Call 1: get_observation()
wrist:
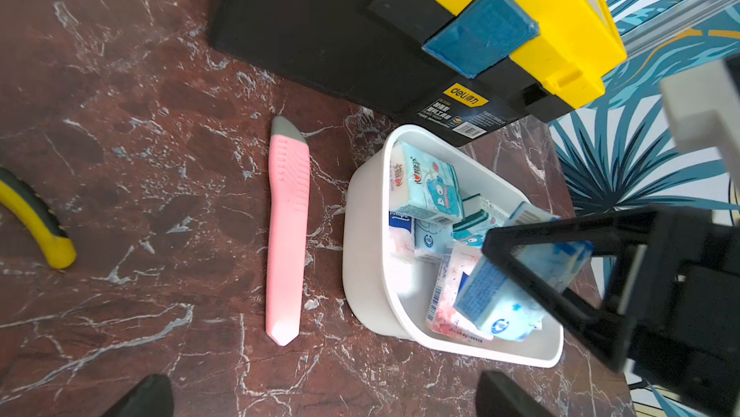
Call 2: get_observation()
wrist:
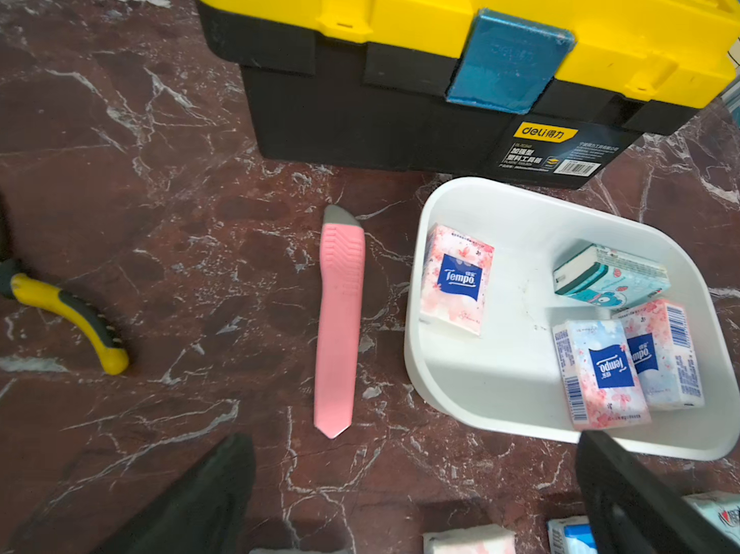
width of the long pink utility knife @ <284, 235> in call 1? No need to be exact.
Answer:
To grasp the long pink utility knife @ <284, 235> in call 1, the gripper must open about 3cm.
